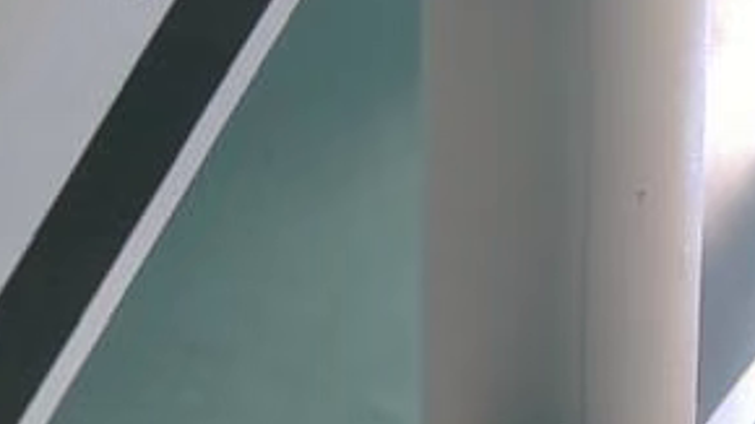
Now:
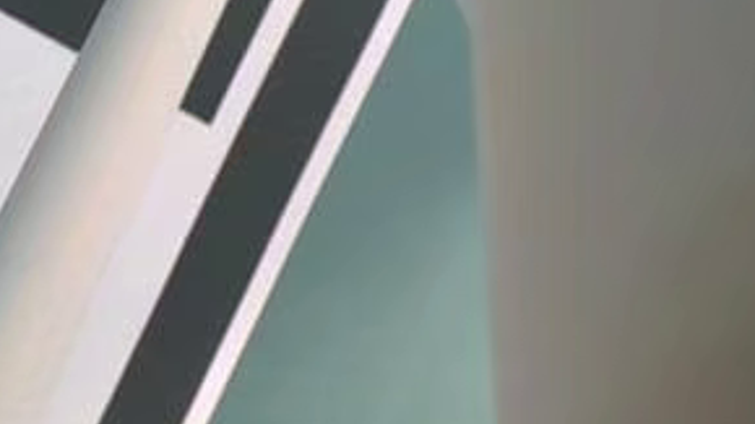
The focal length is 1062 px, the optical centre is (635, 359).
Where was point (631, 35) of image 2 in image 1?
out of view
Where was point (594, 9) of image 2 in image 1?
out of view
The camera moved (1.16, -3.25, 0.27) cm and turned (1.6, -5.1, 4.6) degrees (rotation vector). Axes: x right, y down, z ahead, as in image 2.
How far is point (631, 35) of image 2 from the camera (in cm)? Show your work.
In image 1: out of view, so can't triangulate
Depth ≈ 5.0 cm
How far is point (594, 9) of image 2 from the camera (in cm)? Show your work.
In image 1: out of view, so can't triangulate
Depth ≈ 5.0 cm
